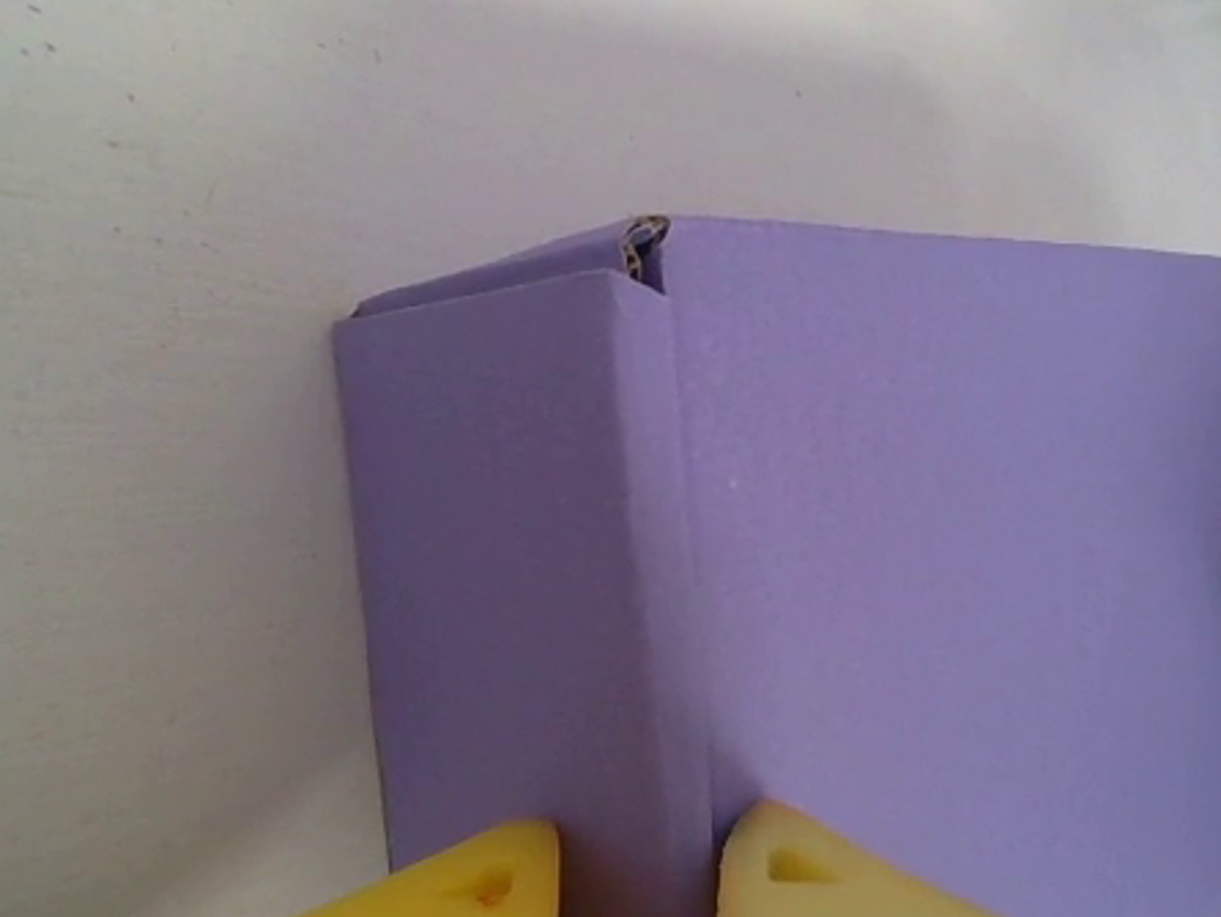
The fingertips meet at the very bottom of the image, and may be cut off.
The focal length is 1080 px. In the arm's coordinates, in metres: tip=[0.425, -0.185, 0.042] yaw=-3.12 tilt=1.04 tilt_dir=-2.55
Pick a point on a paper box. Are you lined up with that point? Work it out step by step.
Paper box: at (959, 620)
Spot straight below the gripper: (414, 826)
Gap right in the image ≈ 0.035 m
Gap up in the image ≈ 0.020 m
Image right, in the arm's axes = (cos(yaw), sin(yaw)) = (cos(-3.12), sin(-3.12)) = (-1.000, -0.022)
Image up, in the arm's axes = (-sin(yaw), cos(yaw)) = (0.022, -1.000)
Move = gap right × image right + gap up × image up = 0.035 × (-1.000, -0.022) + 0.020 × (0.022, -1.000) = (-0.035, -0.021) m
New position = tip + move = (0.425, -0.185) + (-0.035, -0.021) = (0.390, -0.206) m
Distance to move = √((-0.035)² + (-0.021)²) = 0.041 m
Lined up (within 0.02 m)? 0.041 ≥ 0.02, so no
